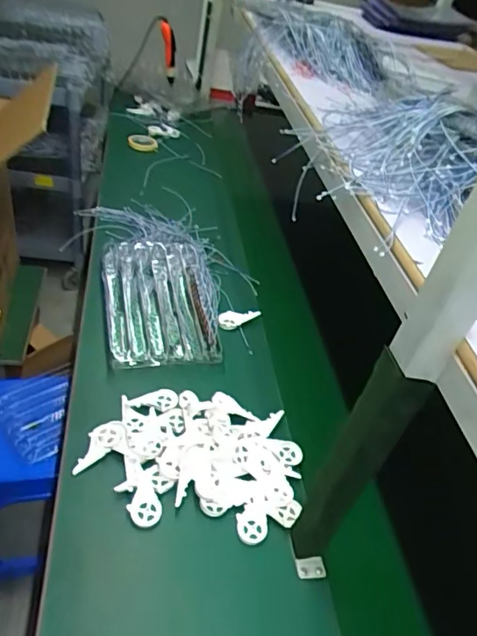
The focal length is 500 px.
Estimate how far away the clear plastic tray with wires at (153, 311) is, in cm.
110.3
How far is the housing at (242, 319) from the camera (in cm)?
110.7
